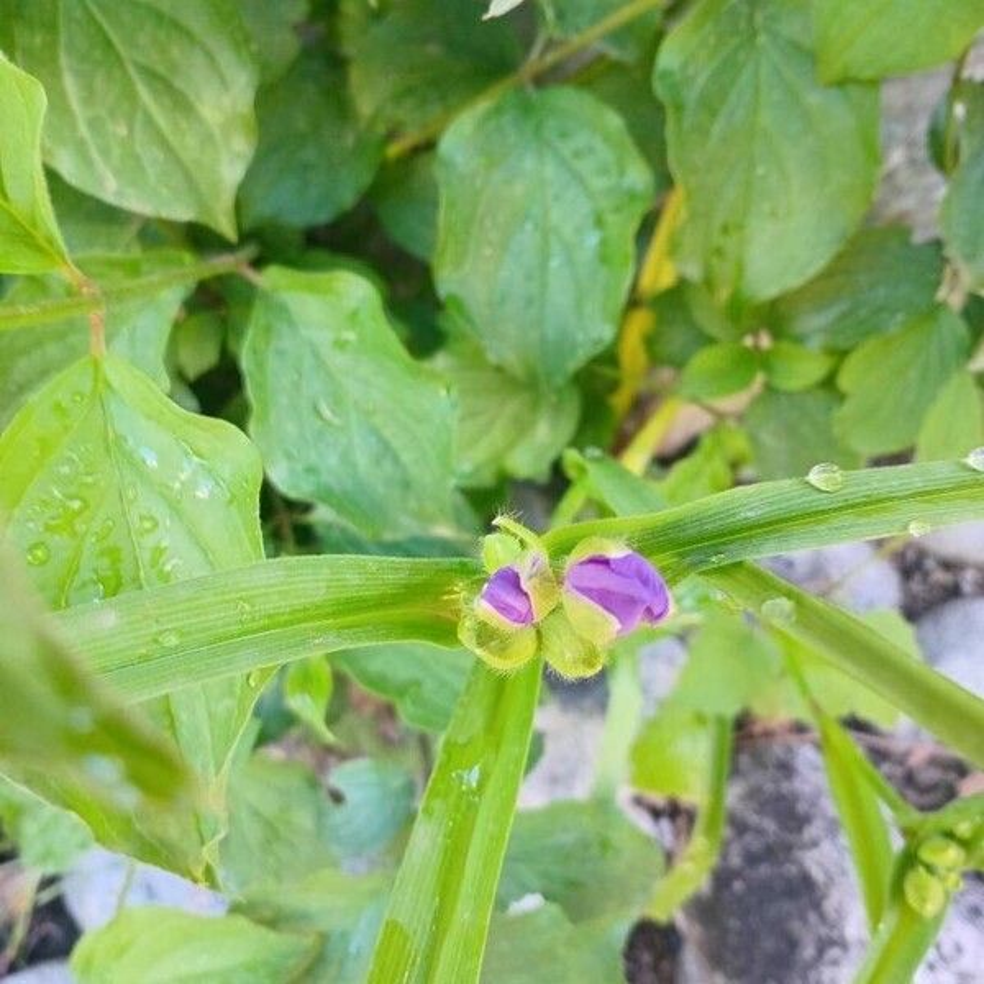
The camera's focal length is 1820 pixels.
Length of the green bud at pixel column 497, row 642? 1.1cm.
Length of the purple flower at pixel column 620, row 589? 1.4cm.
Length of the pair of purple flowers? 2.7cm.
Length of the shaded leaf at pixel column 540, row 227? 5.6cm.
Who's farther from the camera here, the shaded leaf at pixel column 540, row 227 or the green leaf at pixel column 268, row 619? The shaded leaf.
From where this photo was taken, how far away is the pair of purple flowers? 23.3cm.
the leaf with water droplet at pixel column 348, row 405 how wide 3.3cm.
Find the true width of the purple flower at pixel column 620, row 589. 0.9cm.
